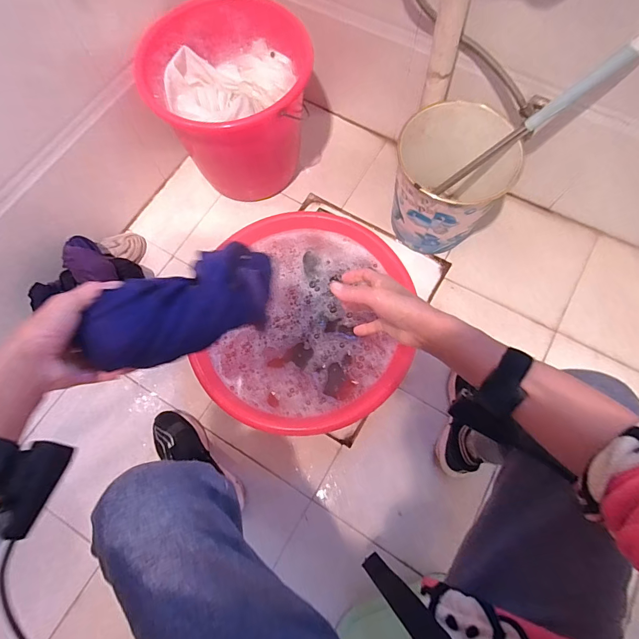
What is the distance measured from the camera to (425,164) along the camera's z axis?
0.949m

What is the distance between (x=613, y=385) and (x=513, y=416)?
0.115m

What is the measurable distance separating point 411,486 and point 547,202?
0.815 m

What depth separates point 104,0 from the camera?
69.4 cm

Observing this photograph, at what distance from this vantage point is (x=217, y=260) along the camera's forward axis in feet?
1.352

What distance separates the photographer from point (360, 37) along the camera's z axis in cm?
88.5

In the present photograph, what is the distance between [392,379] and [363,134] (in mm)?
754

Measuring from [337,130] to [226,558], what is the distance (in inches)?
43.61

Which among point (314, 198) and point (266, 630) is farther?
point (314, 198)

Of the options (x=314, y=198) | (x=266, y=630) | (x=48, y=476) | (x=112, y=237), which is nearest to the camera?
(x=48, y=476)

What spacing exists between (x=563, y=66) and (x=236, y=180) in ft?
2.479

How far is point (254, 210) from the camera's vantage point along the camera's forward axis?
3.407 feet

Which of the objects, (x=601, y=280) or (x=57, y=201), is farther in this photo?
(x=601, y=280)

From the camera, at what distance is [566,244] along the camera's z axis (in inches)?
39.38

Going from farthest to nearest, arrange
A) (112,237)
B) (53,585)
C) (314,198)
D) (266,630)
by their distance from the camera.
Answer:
(314,198) → (112,237) → (53,585) → (266,630)

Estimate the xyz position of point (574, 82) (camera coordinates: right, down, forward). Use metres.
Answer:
(0.472, -0.439, 0.698)

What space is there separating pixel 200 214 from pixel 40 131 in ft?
1.268

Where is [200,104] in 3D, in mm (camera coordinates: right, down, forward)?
(-248, -448, 784)

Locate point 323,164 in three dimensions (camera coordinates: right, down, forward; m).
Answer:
(0.011, -0.448, 1.092)

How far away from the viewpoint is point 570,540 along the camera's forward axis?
37.7cm

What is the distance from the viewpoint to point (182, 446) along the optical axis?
0.762 metres

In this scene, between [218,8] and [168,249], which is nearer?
[218,8]

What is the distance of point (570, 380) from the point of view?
0.336m
